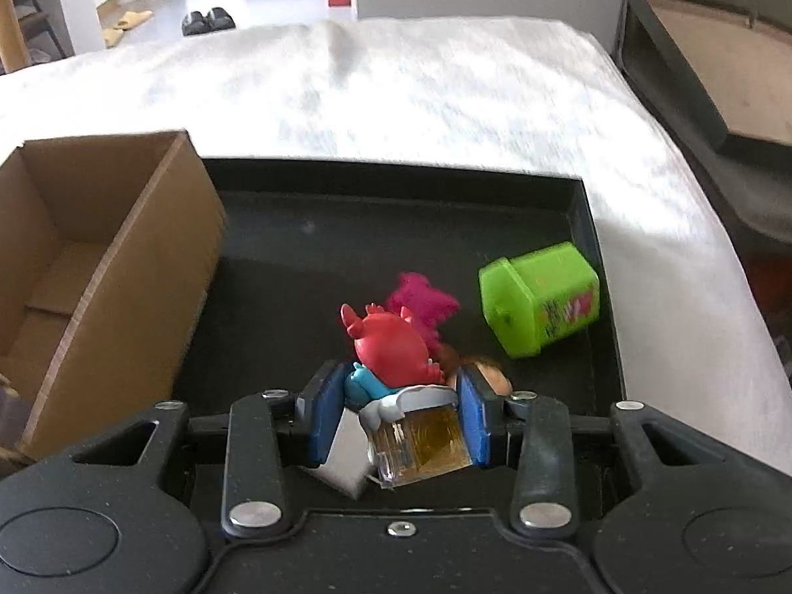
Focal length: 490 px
> If the picture loses rows of pixels from its bottom, does the white charger outlast the pink plush toy?
a: yes
b: no
b
> Bucketing x into two bins where bin 0 is the right half, which does the green toy bin seen at (541, 298) fall in, column 1 or column 0?
a: column 0
b: column 1
a
> Does a leftward nudge carry the green toy bin seen at (541, 298) toward the centre or away from the centre of the image?
a: toward the centre
b: away from the centre
a
